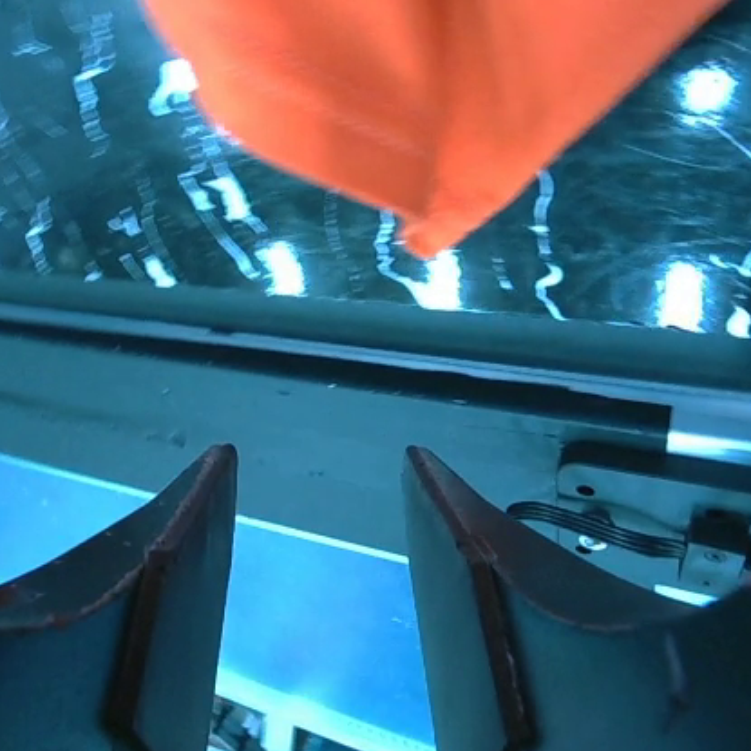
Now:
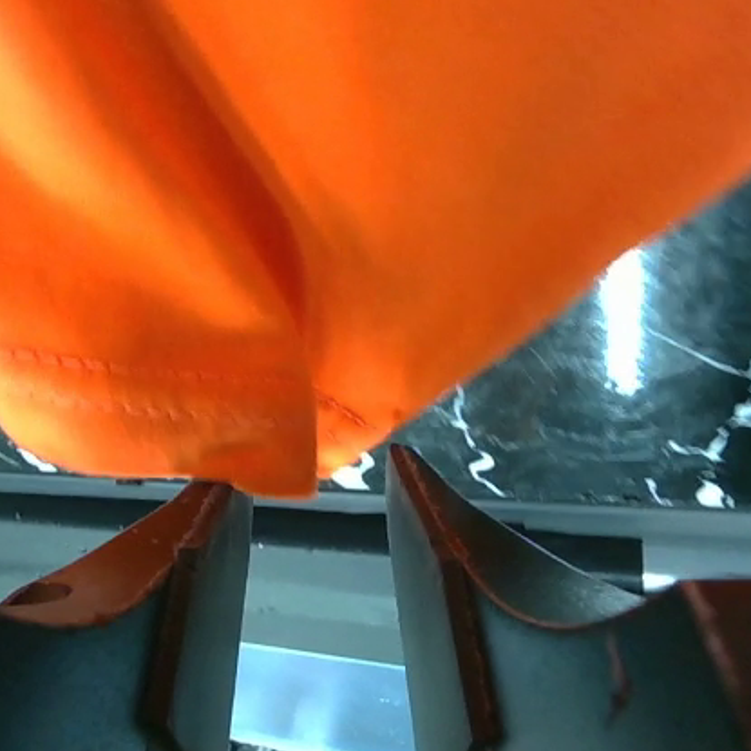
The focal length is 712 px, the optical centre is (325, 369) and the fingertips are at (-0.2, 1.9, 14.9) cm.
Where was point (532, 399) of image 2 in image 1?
[603, 200]
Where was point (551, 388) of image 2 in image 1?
[620, 187]
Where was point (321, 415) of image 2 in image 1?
[433, 189]
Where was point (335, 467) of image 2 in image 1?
[433, 247]
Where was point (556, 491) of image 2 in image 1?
[608, 315]
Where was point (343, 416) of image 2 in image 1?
[450, 197]
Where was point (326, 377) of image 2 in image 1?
[447, 140]
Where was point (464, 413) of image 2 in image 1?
[545, 214]
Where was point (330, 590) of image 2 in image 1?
[379, 448]
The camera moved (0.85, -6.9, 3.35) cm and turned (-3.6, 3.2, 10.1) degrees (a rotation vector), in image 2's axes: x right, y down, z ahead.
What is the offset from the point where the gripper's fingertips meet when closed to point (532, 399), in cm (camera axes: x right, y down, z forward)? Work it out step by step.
Same point in image 1: (603, 200)
Lens distortion: small
With the camera's turn undone = (603, 200) rotated by (3.6, -3.2, -10.1) degrees = (526, 113)
Shift in y = 113 - 399 = -286 px
Pixels from centre = 113 - 369 = -256 px
Depth = (focal length * move down - pixels from centre * move ahead) / shift = (712 * (-6.9) - (-256) * 3.35) / (-286) = (-4912.8 - (-857.6)) / (-286) = -4055.2 / (-286) = 14.2 cm
Right of the camera = (x - centre x) * depth / focal length = (532 - 325) * 14.2 / 712 = 4.1 cm
Down from the camera = (y - centre y) * depth / focal length = (399 - 369) * 14.2 / 712 = 0.6 cm
Offset = (right, down, depth) - fingertips = (4.1, 0.6, 14.2) - (-0.2, 1.9, 14.9) = (4.3, -1.3, -0.7) cm
Between the fingers? maybe
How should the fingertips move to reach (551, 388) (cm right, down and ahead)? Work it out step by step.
Same point in image 1: (620, 187)
Lens distortion: small
With the camera's turn undone = (620, 187) rotated by (3.6, -3.2, -10.1) degrees = (540, 97)
Shift in y = 97 - 388 = -291 px
Pixels from centre = 97 - 369 = -272 px
Depth = (focal length * move down - pixels from centre * move ahead) / shift = (712 * (-6.9) - (-272) * 3.35) / (-291) = (-4912.8 - (-911.2)) / (-291) = -4001.6 / (-291) = 13.8 cm
Right of the camera = (x - centre x) * depth / focal length = (551 - 325) * 13.8 / 712 = 4.4 cm
Down from the camera = (y - centre y) * depth / focal length = (388 - 369) * 13.8 / 712 = 0.4 cm
Offset = (right, down, depth) - fingertips = (4.4, 0.4, 13.8) - (-0.2, 1.9, 14.9) = (4.6, -1.5, -1.1) cm
Between the fingers? no
